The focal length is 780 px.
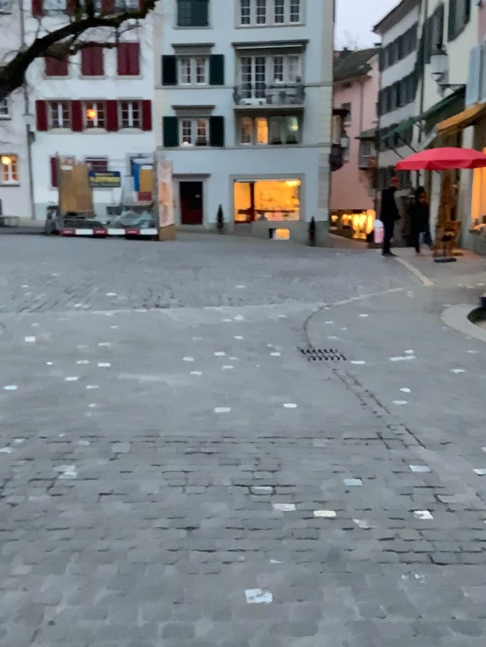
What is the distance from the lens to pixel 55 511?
3331 mm

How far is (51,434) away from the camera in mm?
4413

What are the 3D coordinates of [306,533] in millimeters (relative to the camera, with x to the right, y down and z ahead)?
(258, 865, 3200)

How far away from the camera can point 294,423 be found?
477 centimetres

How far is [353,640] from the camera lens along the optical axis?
2.40m

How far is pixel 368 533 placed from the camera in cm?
321

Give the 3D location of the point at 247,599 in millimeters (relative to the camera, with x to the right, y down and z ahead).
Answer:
(13, 939, 2631)

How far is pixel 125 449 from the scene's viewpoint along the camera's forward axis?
4.21 m

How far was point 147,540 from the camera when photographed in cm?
307

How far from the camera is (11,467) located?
387 cm

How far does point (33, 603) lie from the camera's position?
2543mm

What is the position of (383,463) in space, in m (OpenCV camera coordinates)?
(0.73, 0.74, 4.10)
